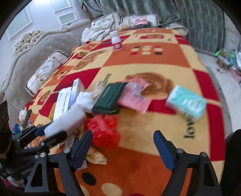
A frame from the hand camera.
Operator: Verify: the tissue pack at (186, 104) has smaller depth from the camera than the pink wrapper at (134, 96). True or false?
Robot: true
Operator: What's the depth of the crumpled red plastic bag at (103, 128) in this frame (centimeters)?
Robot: 12.8 cm
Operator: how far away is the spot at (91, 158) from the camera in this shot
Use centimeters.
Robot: 14.9 cm
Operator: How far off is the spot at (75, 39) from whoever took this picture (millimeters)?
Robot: 1133 mm
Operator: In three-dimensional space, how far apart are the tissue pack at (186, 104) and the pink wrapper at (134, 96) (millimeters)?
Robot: 107 mm
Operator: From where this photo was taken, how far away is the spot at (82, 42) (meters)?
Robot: 1.137 m
